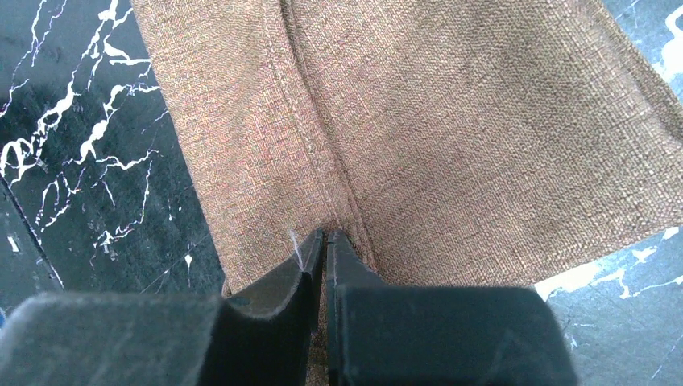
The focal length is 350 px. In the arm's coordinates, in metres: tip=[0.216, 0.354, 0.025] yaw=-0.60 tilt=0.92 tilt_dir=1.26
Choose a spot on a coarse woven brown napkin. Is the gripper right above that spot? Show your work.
Coarse woven brown napkin: at (451, 121)
Going straight down, the gripper lands at: (328, 236)
Offset right in the image ≈ 0.052 m
Offset up in the image ≈ 0.046 m
Image right, in the arm's axes = (cos(yaw), sin(yaw)) = (cos(-0.60), sin(-0.60)) = (0.825, -0.565)
Image up, in the arm's axes = (-sin(yaw), cos(yaw)) = (0.565, 0.825)
Move = offset right * image right + offset up * image up = 0.052 * (0.825, -0.565) + 0.046 * (0.565, 0.825) = (0.069, 0.009) m
Goal = tip + move = (0.216, 0.354) + (0.069, 0.009) = (0.285, 0.363) m
Length of the move = sqrt(0.069^2 + 0.009^2) = 0.070 m
Lined up (within 0.02 m)? 0.070 >= 0.02, so no
